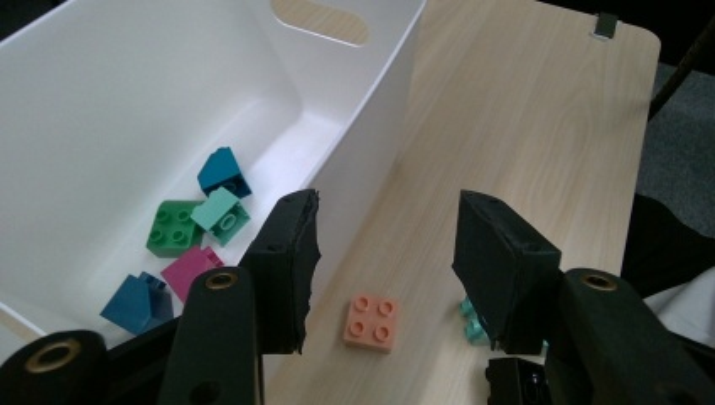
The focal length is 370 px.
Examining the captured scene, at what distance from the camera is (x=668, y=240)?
343 mm

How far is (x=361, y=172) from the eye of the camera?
21.0cm

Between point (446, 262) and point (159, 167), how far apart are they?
24.0cm

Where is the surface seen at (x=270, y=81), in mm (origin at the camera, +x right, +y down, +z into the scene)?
(-81, -113, 342)

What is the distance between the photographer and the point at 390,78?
0.598ft

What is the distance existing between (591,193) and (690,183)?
42.69 inches

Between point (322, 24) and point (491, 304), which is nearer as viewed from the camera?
point (491, 304)

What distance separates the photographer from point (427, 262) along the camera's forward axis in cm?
27.8

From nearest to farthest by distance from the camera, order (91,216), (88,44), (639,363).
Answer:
(639,363) → (88,44) → (91,216)

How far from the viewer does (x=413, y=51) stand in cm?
21.4

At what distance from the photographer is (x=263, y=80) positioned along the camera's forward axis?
1.118 feet

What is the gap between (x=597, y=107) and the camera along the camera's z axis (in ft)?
1.18

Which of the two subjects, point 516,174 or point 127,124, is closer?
point 127,124

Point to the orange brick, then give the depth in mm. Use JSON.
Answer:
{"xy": [371, 323], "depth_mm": 236}

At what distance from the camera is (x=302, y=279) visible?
3.29 inches

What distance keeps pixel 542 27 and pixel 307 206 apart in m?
0.45

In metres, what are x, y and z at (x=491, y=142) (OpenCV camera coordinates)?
(0.124, -0.055, 0.338)

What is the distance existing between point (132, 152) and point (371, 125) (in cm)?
19.3
